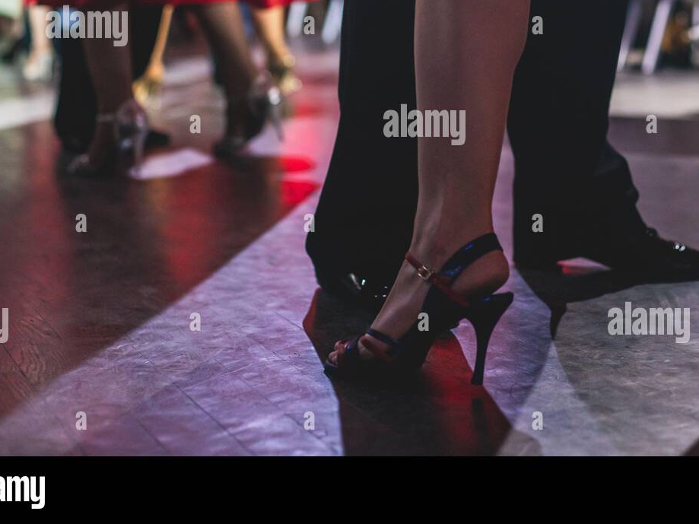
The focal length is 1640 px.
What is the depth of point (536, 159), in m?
2.064
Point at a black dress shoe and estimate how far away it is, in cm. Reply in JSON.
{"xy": [637, 257], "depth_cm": 202.9}
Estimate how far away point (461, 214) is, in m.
1.604
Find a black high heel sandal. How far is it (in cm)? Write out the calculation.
Position in the image: (437, 320)
Endpoints: (335, 376), (500, 249)
Apparent size = sqrt((500 - 335)^2 + (376 - 249)^2) = 208 px
True size: about 20.5 cm
Depth = focal length * true size / apparent size = 1640 * 20.5 / 208 = 161.6 cm
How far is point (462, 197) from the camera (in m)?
1.601
